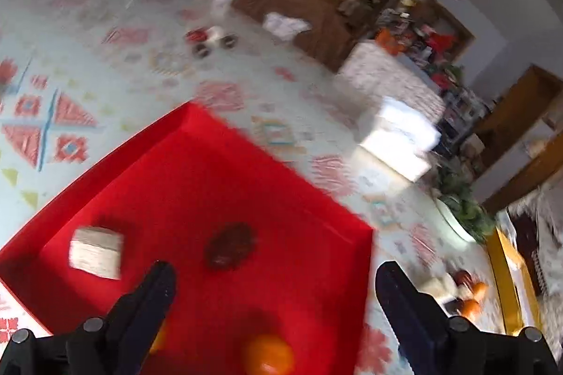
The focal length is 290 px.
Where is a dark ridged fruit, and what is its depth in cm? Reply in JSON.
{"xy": [230, 245], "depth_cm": 20.2}
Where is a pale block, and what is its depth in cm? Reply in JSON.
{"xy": [96, 253], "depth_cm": 14.1}
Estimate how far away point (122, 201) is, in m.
0.198
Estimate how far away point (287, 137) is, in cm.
38.0
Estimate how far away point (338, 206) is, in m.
0.282
